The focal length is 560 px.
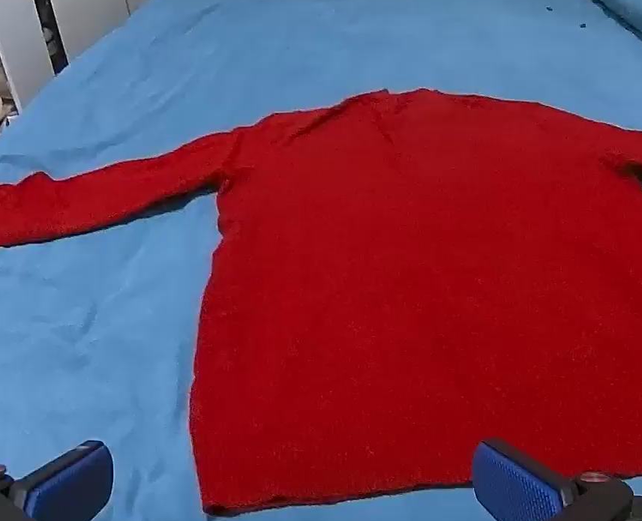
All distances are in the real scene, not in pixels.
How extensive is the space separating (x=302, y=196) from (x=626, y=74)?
0.611 meters

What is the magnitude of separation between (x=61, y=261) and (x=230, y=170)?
7.91 inches

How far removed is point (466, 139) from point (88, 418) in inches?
19.08

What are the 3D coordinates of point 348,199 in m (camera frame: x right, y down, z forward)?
(0.026, -0.059, 0.530)

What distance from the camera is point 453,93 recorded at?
72.0 centimetres

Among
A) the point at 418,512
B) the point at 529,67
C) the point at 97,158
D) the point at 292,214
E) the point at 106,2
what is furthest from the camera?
the point at 106,2

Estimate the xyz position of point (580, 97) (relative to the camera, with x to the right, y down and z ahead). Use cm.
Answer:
(36.8, -23.6, 70.4)

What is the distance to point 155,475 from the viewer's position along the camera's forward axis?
0.317 meters

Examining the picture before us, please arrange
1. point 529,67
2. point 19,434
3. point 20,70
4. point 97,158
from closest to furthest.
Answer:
point 19,434 → point 97,158 → point 529,67 → point 20,70

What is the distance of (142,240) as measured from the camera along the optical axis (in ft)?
1.666

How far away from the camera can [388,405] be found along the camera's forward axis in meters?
0.346

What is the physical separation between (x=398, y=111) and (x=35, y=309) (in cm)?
47.5

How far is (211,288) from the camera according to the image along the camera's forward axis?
44.6 cm

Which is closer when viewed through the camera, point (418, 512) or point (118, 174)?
point (418, 512)

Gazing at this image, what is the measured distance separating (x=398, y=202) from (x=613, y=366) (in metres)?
0.252

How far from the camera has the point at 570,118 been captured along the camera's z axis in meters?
0.644

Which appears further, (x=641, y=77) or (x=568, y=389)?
(x=641, y=77)

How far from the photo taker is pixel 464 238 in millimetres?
473

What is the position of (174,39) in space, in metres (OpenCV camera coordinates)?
(-0.283, -0.444, 1.015)

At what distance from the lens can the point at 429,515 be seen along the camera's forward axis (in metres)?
0.286

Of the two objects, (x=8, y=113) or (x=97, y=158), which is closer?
(x=97, y=158)

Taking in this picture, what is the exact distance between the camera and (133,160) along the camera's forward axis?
2.091ft

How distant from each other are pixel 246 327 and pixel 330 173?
22.3 cm
